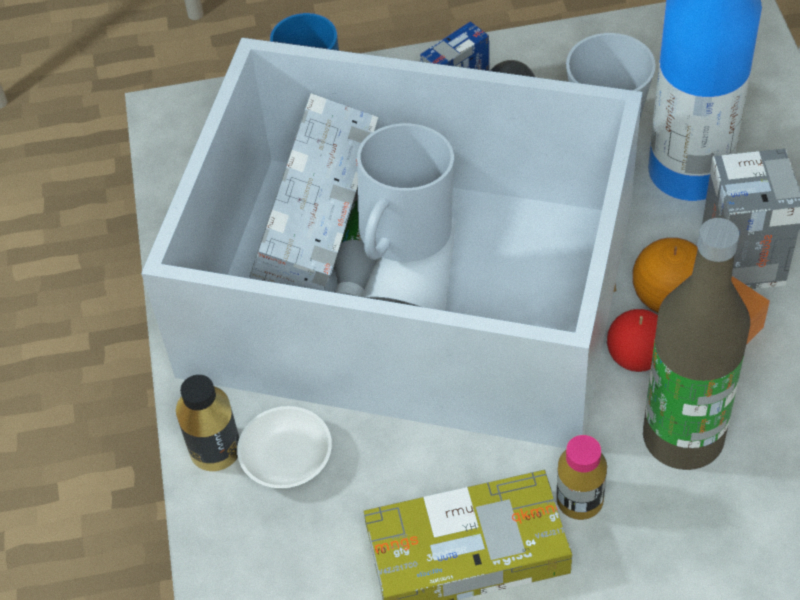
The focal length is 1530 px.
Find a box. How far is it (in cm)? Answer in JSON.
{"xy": [313, 197], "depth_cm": 146.3}
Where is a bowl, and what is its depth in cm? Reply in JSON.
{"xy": [284, 447], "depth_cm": 144.1}
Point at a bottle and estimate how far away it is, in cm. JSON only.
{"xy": [581, 478], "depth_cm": 133.0}
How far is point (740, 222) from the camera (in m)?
1.432
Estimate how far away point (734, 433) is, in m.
1.426
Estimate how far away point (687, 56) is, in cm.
143.5
